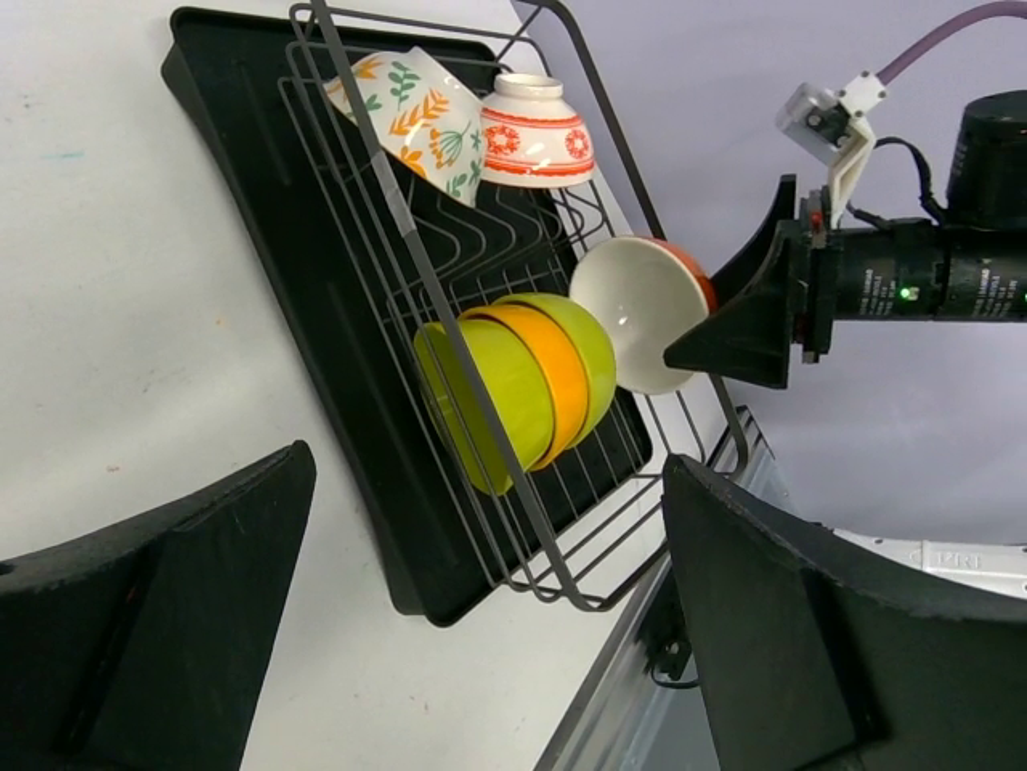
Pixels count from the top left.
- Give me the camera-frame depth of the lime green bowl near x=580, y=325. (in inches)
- 15.5 inches
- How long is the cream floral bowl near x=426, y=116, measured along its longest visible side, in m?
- 0.092 metres
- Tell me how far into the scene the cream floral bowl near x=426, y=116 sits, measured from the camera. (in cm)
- 35.6 centimetres
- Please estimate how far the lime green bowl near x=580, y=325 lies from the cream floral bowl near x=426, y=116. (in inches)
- 6.0 inches
